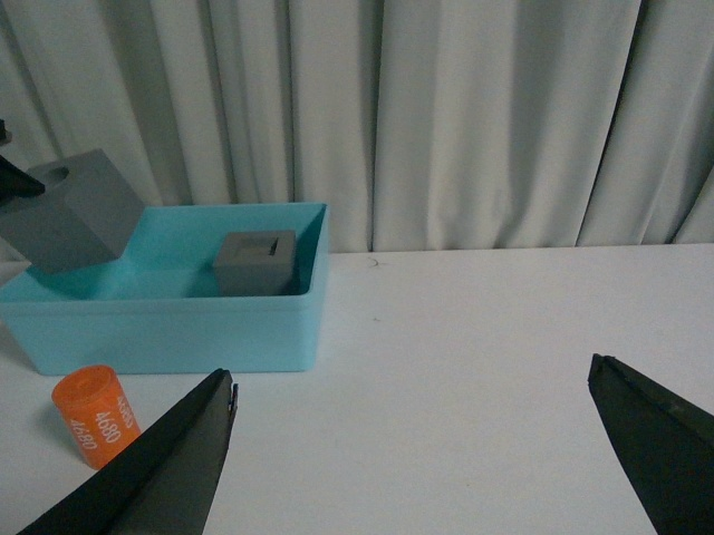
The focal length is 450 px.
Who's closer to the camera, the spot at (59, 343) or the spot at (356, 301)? The spot at (59, 343) sits closer.
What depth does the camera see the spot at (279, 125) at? The depth is 590 millimeters.
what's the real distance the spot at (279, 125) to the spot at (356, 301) Around 256 millimeters, point to point.
